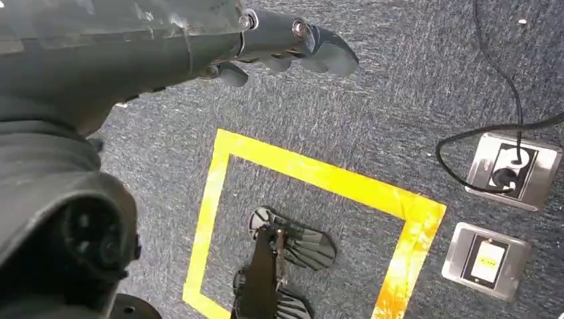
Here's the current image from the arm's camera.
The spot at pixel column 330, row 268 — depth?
47.0 cm

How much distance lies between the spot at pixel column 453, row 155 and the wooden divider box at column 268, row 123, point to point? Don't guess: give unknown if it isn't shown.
unknown

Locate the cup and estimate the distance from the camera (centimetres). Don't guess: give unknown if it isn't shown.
unknown

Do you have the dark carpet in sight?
Yes

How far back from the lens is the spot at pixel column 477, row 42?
37.2 cm

